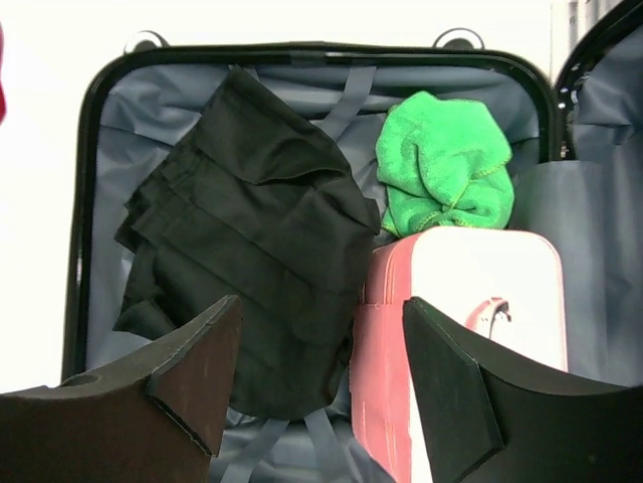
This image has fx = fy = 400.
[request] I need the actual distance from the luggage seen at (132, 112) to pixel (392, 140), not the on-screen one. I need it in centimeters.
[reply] about 25.5 cm
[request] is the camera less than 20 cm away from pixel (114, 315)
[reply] no
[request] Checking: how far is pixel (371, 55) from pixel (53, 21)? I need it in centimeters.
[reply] about 41.1 cm
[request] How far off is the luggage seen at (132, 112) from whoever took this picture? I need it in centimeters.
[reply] about 38.5 cm
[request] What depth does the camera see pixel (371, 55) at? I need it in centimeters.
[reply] about 33.2 cm
